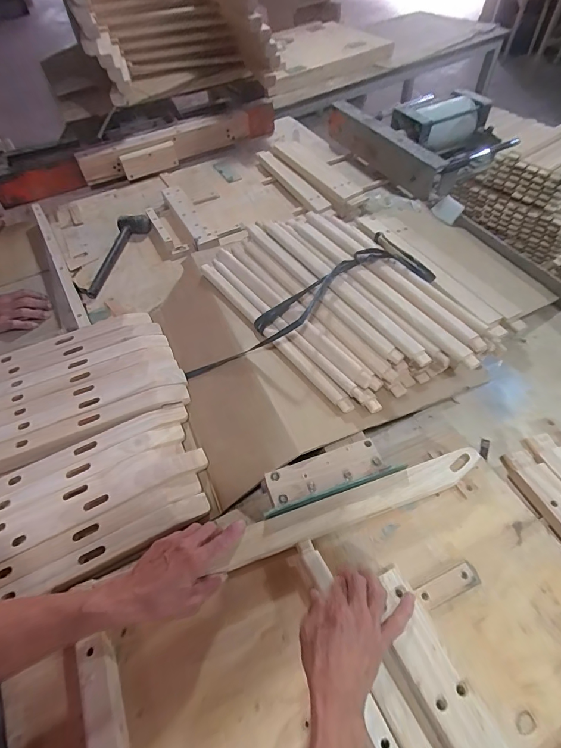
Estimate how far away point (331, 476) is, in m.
0.548
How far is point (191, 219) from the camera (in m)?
1.008
